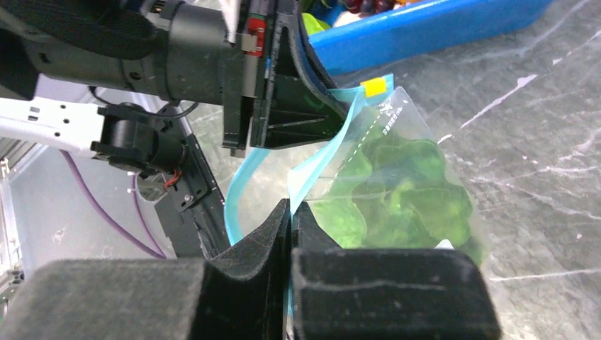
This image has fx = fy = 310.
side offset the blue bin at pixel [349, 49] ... Right: 2.2 inches.
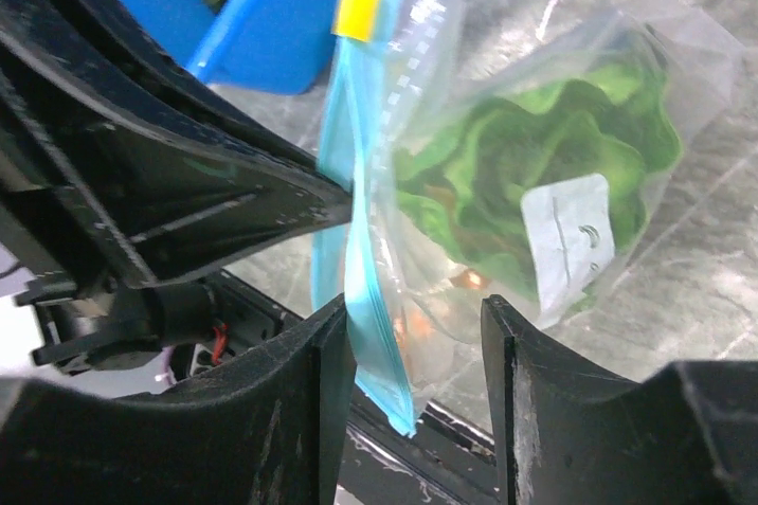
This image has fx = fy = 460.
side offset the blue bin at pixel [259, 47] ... Left: 4.9 inches.
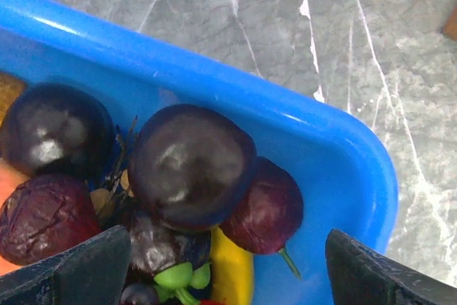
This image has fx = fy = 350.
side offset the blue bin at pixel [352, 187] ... Right: 2.4 inches.
